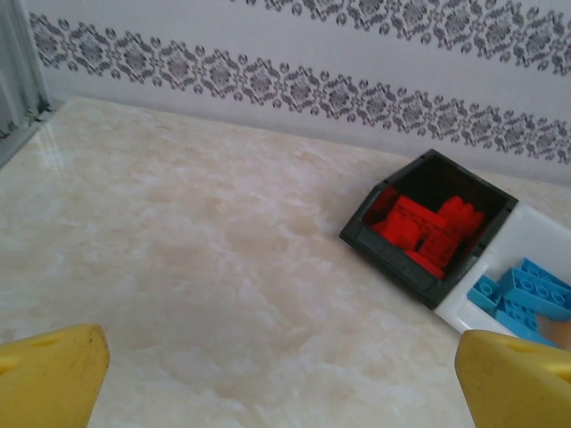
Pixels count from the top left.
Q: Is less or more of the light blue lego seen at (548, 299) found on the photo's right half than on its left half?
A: more
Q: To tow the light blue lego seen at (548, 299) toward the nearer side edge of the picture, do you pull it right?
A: yes
